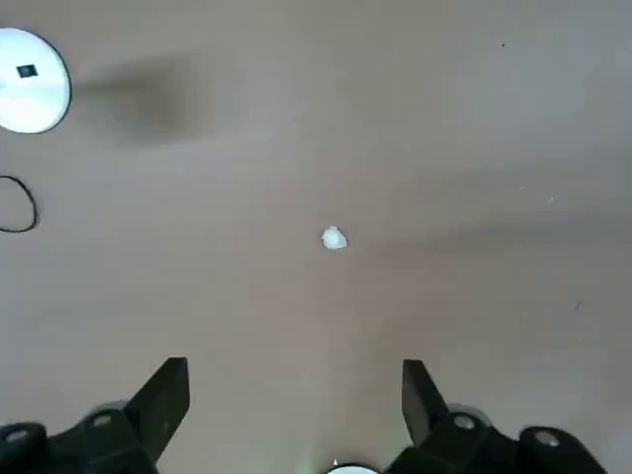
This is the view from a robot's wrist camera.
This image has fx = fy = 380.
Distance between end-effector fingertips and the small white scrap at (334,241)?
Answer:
16.6 inches
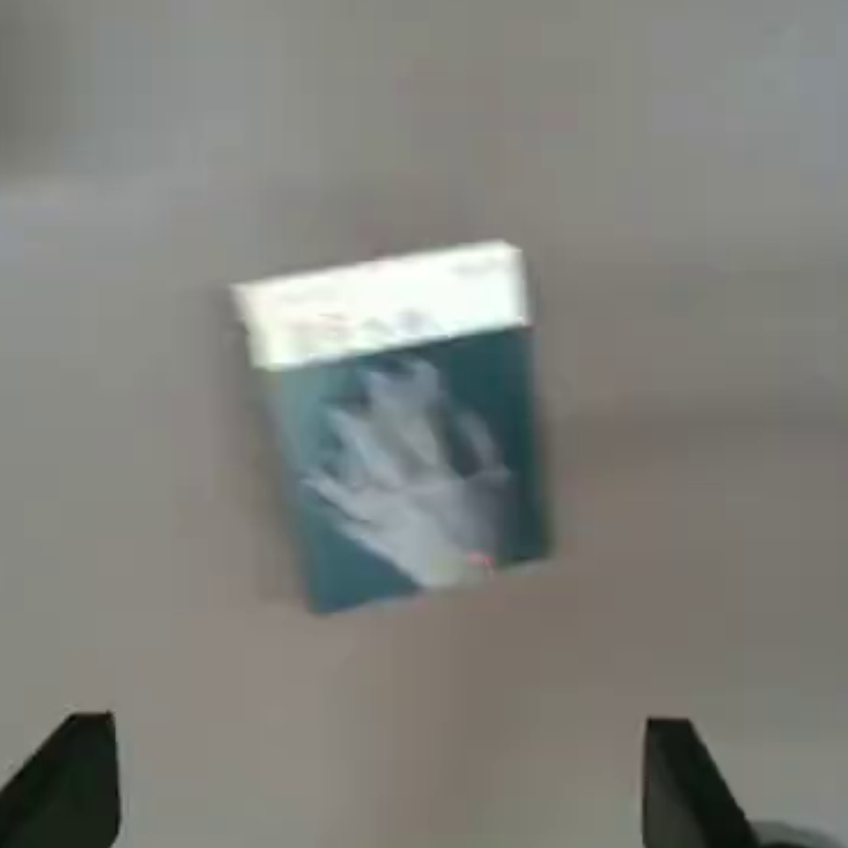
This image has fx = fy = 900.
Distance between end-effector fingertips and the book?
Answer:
15.8 inches
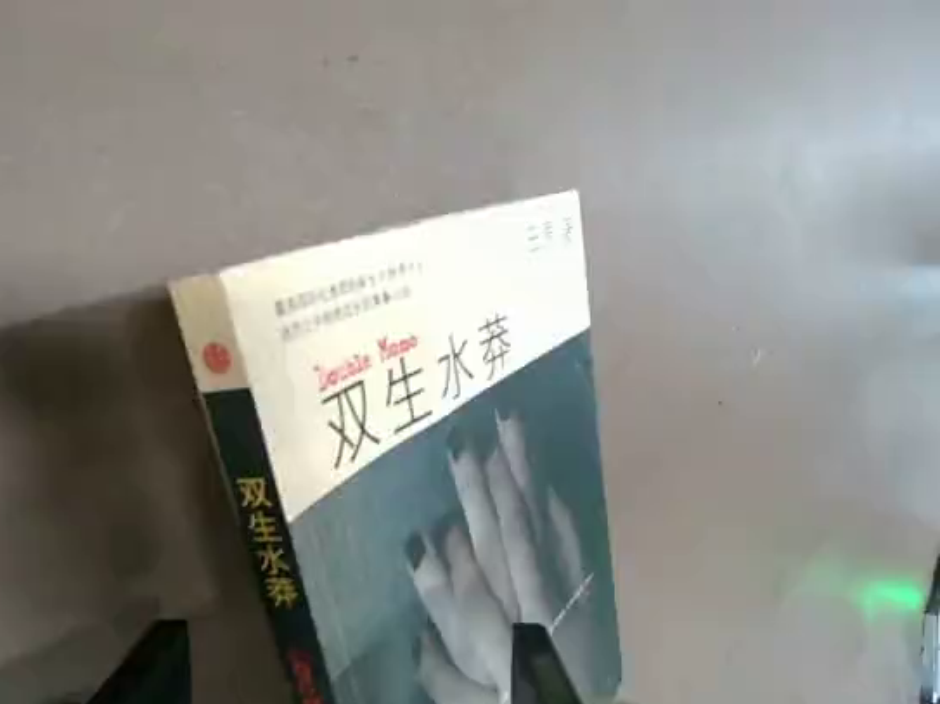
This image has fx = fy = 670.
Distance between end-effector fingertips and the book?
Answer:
2.5 inches
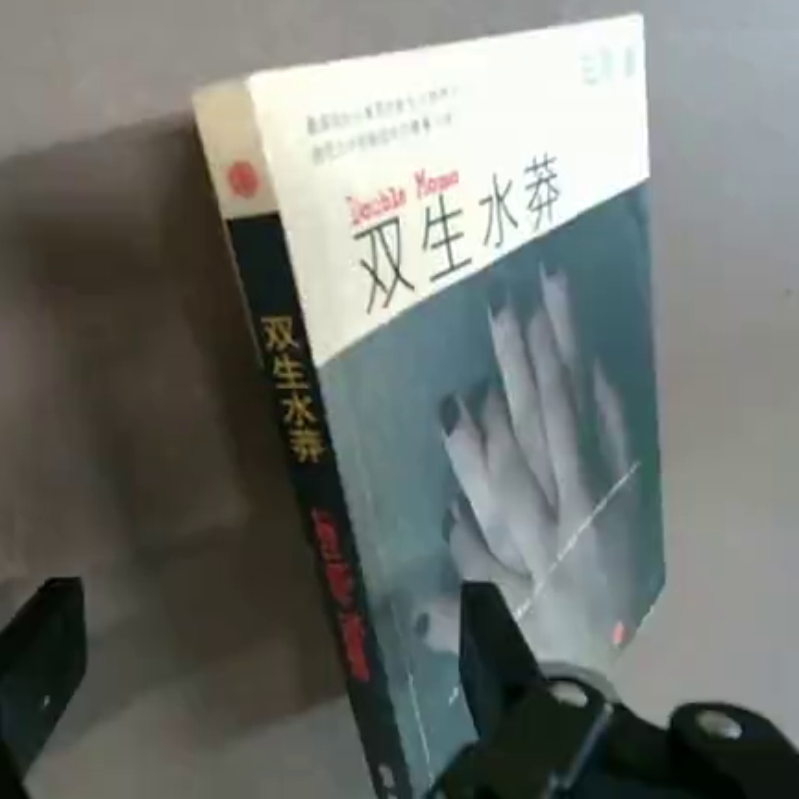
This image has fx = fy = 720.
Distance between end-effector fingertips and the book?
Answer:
3.6 inches
